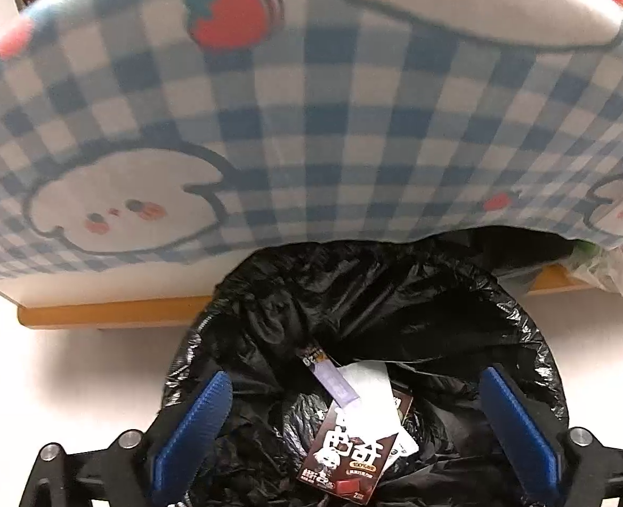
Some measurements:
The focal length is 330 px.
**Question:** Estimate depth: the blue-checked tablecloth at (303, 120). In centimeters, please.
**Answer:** 10.7 cm.

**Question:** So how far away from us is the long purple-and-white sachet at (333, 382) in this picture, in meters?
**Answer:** 0.351 m.

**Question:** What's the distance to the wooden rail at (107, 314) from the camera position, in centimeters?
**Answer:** 31.4 cm.

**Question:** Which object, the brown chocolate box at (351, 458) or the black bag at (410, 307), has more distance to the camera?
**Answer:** The brown chocolate box.

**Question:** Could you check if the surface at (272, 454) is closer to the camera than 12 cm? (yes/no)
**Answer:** No.

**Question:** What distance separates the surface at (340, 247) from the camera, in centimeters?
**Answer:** 22.5 cm.

